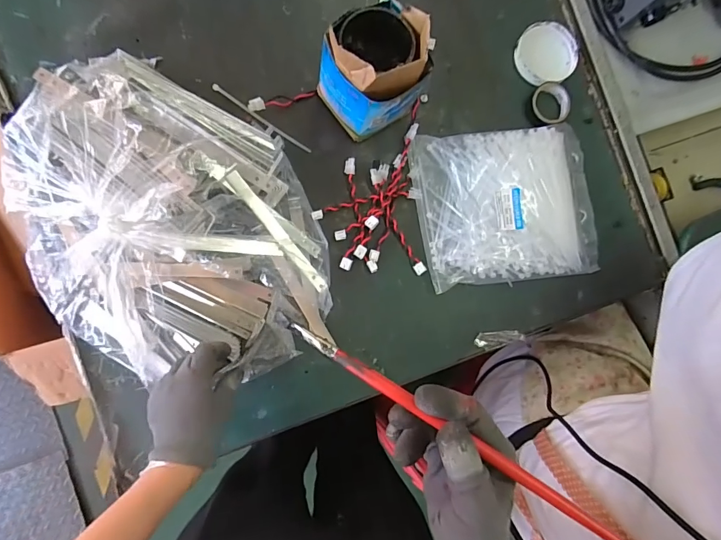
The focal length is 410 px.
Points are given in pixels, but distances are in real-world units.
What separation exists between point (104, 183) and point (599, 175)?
0.63m

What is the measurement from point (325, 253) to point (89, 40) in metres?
0.40

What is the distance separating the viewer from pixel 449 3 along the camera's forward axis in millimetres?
594

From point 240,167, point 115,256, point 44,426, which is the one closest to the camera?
point 115,256

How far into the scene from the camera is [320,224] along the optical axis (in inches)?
21.00

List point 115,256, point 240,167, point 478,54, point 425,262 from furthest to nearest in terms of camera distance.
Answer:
point 478,54, point 425,262, point 240,167, point 115,256

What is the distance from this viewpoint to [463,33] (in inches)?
23.69

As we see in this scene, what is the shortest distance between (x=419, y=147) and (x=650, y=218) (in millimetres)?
357

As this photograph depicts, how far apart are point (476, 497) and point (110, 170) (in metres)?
0.44

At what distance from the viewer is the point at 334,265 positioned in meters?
0.53

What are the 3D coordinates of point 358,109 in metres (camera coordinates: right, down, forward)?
(-0.002, -0.185, 0.481)

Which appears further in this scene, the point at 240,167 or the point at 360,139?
the point at 360,139

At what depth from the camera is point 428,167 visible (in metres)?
0.56

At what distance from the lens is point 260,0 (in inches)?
21.92

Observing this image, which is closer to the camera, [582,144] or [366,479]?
[366,479]

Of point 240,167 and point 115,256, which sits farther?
point 240,167

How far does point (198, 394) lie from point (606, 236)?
22.28 inches

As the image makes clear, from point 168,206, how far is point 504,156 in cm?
42.3

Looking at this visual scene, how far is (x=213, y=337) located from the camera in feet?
1.59

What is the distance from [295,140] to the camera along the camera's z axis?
54.0 centimetres

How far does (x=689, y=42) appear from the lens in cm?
64.2

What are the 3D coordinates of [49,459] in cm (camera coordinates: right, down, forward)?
(-89.0, 54.3, 117.7)

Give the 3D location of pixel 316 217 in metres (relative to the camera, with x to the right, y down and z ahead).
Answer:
(-0.056, -0.067, 0.531)
